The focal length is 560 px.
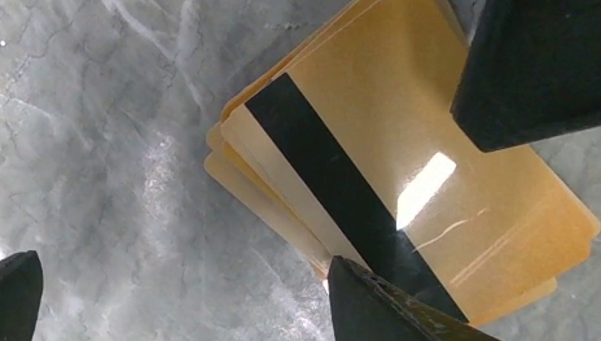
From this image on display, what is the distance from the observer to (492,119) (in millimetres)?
117

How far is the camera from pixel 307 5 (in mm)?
143

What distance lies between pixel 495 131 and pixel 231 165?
2.60 inches

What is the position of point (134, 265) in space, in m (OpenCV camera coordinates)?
(-0.050, 0.029, 0.163)

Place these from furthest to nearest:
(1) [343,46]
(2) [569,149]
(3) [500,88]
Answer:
(2) [569,149], (1) [343,46], (3) [500,88]

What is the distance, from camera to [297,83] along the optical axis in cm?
13.9

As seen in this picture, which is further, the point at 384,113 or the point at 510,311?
the point at 510,311

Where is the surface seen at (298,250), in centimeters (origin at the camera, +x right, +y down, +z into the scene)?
(-0.1, 2.3, 16.2)

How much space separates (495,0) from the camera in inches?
3.99

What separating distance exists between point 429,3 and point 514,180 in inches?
1.94

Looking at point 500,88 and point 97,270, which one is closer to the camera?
point 500,88

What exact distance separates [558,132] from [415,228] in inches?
1.86

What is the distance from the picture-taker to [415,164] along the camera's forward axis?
0.146m

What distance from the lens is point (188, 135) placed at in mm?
151

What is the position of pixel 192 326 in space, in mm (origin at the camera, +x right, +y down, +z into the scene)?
(-34, 49, 170)

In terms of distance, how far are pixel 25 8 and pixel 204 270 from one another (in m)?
0.088

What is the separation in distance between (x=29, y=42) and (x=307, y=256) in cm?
9.6

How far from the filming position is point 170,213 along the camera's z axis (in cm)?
15.8

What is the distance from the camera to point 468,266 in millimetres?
155

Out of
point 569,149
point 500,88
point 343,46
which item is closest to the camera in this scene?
point 500,88

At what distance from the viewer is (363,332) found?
12.0cm

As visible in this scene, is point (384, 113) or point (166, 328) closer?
point (384, 113)

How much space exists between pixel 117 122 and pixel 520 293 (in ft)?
0.388
